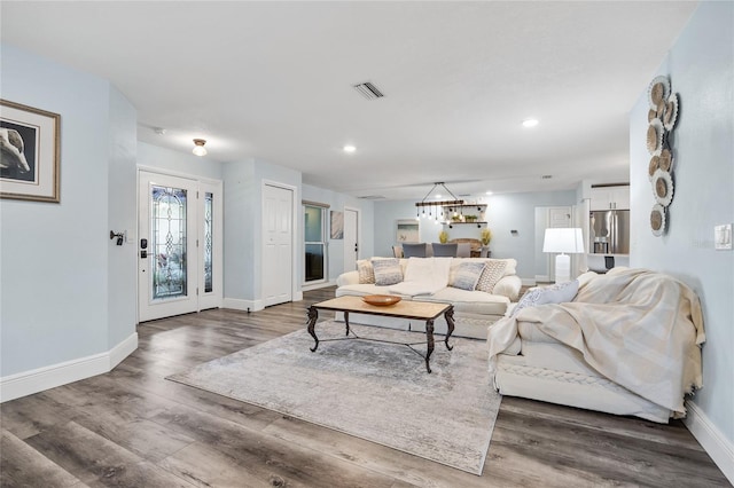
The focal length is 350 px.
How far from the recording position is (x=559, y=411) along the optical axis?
7.39ft

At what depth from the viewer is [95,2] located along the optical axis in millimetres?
1940

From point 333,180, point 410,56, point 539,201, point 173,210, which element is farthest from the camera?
point 539,201

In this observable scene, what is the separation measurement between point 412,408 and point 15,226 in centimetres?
298

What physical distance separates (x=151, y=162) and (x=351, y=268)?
227 inches

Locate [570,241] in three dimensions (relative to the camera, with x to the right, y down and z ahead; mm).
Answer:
(2366, -33, 4066)

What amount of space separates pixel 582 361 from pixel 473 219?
293 inches

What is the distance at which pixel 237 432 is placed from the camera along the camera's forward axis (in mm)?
2006

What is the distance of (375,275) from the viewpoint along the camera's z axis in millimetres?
5051

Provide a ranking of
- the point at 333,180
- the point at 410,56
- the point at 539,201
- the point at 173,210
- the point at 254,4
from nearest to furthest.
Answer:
the point at 254,4, the point at 410,56, the point at 173,210, the point at 333,180, the point at 539,201

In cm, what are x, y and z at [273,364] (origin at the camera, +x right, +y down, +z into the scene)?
(-82, 107, 308)

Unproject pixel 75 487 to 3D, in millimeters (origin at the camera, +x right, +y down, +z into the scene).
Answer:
(-1297, 1083, 1555)

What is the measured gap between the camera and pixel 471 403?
2346 mm

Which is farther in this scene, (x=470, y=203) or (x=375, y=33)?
(x=470, y=203)

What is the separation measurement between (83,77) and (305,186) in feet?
16.3

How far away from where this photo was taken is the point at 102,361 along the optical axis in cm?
287

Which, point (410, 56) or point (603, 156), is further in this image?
point (603, 156)

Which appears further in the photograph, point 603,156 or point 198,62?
point 603,156

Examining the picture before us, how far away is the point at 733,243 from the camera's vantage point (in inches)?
62.6

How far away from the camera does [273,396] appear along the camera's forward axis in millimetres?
2457

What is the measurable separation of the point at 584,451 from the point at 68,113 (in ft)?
13.5

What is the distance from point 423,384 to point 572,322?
44.5 inches

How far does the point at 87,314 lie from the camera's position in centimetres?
281
